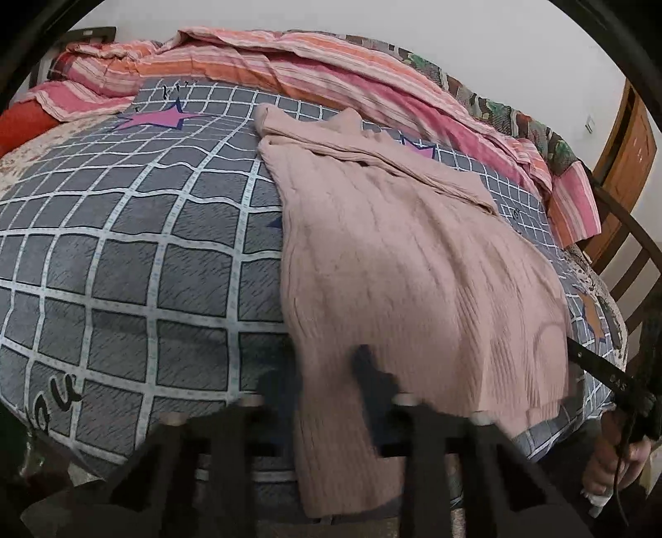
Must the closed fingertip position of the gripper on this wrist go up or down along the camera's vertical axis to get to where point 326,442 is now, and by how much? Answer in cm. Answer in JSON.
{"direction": "down", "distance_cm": 2.7}

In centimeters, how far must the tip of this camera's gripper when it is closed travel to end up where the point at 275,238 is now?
6.9

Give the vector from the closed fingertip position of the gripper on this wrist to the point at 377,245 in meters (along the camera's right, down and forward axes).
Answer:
(0.029, -0.059, 0.014)

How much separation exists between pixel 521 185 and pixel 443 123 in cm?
28.6

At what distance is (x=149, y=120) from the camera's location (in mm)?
237

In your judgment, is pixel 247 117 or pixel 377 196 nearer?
pixel 377 196

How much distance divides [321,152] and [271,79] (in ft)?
1.027

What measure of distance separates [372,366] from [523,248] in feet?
0.908

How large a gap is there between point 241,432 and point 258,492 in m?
0.044

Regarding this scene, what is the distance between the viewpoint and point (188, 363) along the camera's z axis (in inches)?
3.84

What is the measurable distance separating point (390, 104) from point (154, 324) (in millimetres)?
546

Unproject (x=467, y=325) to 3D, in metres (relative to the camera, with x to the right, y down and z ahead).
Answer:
(0.080, 0.022, 0.129)

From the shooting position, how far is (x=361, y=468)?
85 millimetres

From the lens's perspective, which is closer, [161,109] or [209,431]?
[209,431]

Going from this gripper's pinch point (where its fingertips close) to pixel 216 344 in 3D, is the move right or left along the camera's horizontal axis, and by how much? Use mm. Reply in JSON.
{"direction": "left", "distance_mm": 49}

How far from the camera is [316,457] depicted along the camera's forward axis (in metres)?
0.086

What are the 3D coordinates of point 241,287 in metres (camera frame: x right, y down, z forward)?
(-0.040, -0.001, 0.116)

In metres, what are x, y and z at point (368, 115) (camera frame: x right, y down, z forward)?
(0.083, -0.353, 0.430)

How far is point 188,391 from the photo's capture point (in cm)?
9.1

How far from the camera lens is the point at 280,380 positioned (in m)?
0.090

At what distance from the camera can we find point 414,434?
0.063 m

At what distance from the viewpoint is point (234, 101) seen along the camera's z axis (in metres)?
0.335

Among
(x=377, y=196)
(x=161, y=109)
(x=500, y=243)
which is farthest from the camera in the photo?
(x=161, y=109)

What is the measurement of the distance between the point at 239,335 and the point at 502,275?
7.81 inches

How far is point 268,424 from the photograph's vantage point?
70 mm

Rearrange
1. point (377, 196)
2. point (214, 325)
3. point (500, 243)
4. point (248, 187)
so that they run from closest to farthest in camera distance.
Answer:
point (214, 325) → point (248, 187) → point (377, 196) → point (500, 243)
